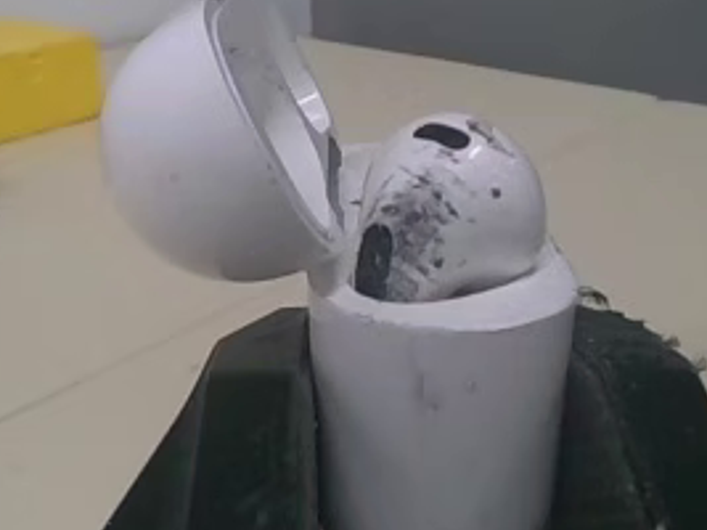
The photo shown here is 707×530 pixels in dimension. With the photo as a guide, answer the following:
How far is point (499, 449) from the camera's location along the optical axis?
0.246 ft

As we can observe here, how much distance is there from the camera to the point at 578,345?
77 millimetres

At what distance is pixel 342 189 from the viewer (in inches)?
2.99

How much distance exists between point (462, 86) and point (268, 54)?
0.60 meters

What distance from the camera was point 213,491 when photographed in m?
0.07

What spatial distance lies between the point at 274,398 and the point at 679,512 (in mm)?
29

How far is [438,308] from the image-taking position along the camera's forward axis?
7.1cm

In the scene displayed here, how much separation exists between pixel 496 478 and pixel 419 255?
0.02 m

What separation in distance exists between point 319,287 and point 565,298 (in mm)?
18

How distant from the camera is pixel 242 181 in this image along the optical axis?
0.07m

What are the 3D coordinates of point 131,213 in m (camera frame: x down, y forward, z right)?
(-0.004, 0.076, -0.016)

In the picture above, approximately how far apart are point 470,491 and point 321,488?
0.01 metres

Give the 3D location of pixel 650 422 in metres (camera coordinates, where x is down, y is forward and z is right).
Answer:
(0.011, 0.071, 0.020)

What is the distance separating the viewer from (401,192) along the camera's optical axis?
7.4 cm

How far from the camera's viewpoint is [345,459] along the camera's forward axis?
0.08 meters

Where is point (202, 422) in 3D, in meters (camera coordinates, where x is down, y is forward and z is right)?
(0.011, 0.076, -0.011)

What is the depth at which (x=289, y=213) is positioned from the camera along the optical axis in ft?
0.23
